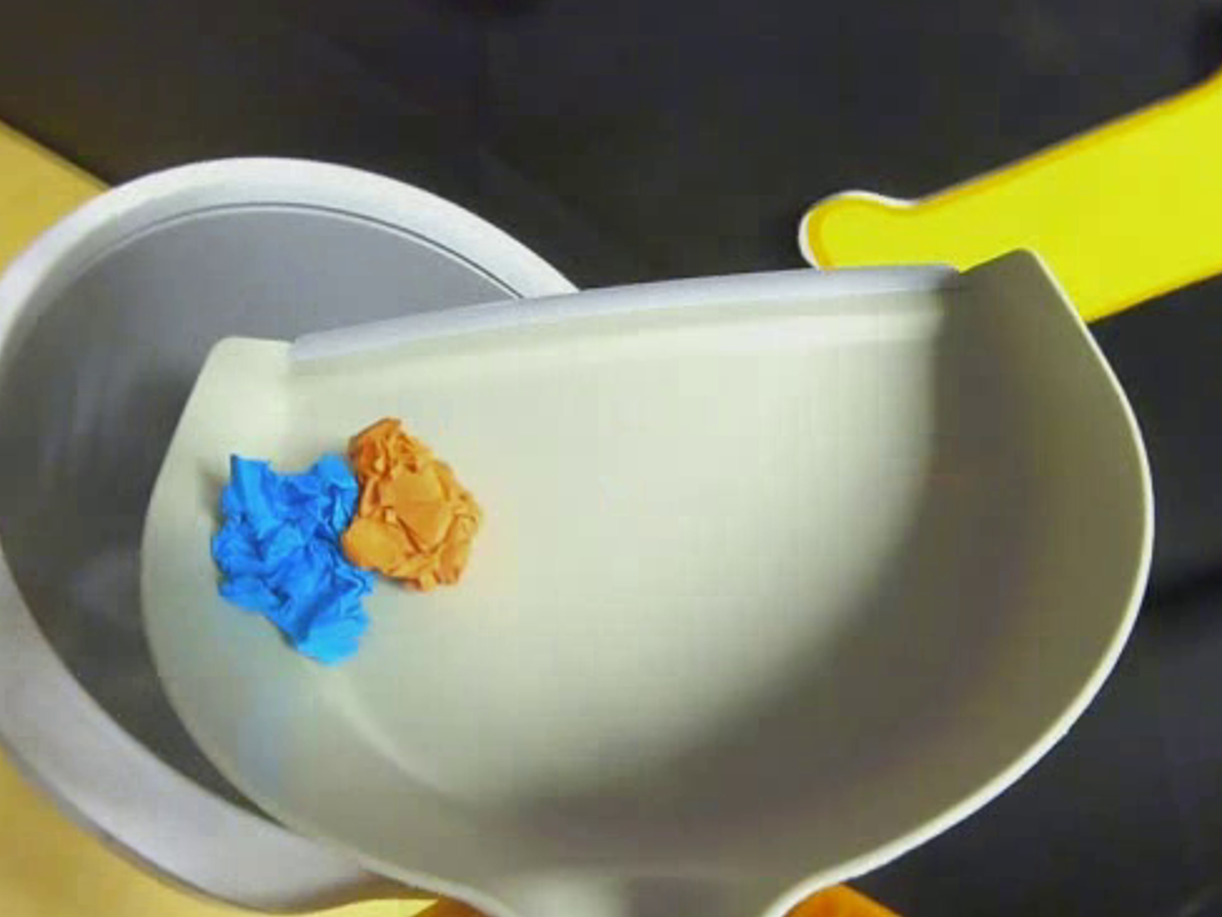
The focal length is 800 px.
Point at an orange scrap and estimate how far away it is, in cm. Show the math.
Position in the image: (411, 507)
Opposite edges: (358, 502), (481, 509)
Span in the image = √((481 − 358)² + (509 − 502)²) = 123 px
Actual span ≈ 2.9 cm
Depth = focal length × actual span / span in the image = 800 × 2.9 / 123 = 18.9 cm
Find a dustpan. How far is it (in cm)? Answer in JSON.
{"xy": [739, 597], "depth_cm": 16.9}
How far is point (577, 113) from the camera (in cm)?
32.0
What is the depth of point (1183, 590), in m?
0.506
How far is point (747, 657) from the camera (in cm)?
16.4
